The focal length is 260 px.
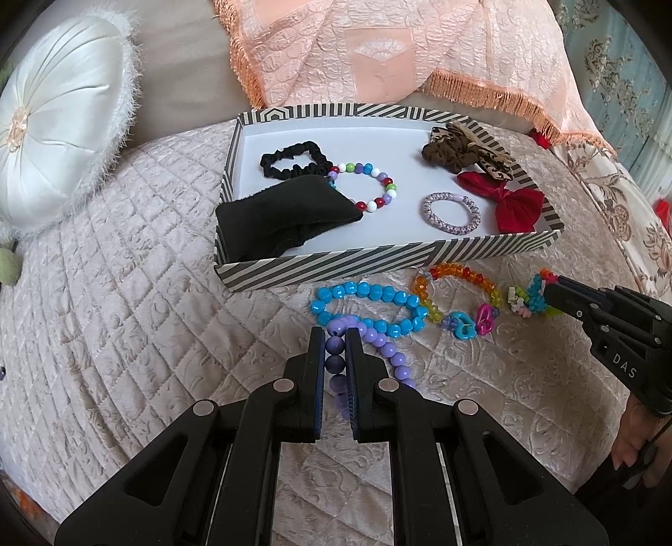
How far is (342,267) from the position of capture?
17.1cm

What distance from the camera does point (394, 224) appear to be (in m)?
0.216

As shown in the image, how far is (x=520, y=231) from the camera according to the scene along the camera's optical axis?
0.669 feet

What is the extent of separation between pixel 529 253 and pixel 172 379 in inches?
13.28

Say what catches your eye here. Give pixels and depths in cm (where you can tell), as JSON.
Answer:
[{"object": "lilac braided bangle", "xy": [452, 212]}, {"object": "blue bead bracelet", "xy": [366, 307]}, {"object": "black scrunchie", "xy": [294, 160]}, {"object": "purple bead bracelet", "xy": [380, 340]}, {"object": "black cloth pouch", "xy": [286, 214], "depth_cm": 16.5}, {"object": "mixed-colour bead bracelet", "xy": [366, 185]}]

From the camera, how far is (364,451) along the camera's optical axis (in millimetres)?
126

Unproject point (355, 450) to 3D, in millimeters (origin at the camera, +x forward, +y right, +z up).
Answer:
(126, 13, -102)

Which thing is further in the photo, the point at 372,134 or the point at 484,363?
the point at 372,134

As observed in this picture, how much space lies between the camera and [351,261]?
167 millimetres

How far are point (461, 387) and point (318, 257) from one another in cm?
12.9

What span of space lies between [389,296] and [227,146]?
274mm

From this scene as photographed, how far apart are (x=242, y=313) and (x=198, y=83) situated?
1.294 feet

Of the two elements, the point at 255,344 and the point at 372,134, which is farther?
the point at 372,134

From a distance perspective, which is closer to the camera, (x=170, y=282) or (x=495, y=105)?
(x=170, y=282)

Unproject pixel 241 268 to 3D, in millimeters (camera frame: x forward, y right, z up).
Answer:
(152, -56, 4)

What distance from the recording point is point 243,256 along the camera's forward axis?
0.155 m

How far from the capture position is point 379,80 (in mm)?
310

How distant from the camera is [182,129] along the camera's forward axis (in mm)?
354
